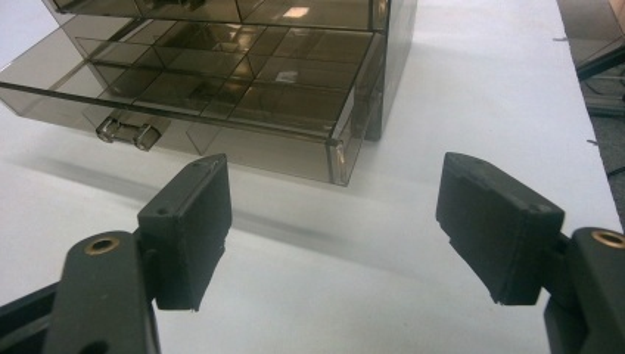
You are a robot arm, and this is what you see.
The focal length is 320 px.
distance camera the point seen at (128, 133)
In cm, please. Leave out the unit.
16.1
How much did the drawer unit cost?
I can't tell its price from the photo.
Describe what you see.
My two dark gripper fingers are spread apart over a white tabletop, in front of a smoky see-through drawer unit with a divided drawer pulled open.
